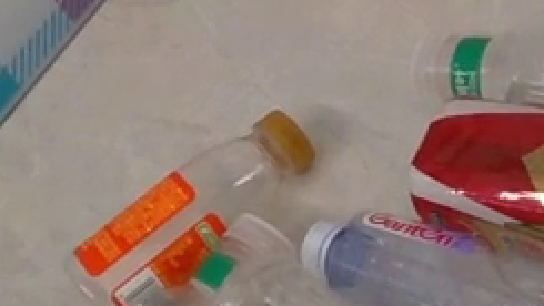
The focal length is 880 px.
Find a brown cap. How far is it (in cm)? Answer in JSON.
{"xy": [283, 140], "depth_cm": 51.8}
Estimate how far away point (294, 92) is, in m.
0.606
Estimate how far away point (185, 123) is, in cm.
63.8
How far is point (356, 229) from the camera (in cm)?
44.4
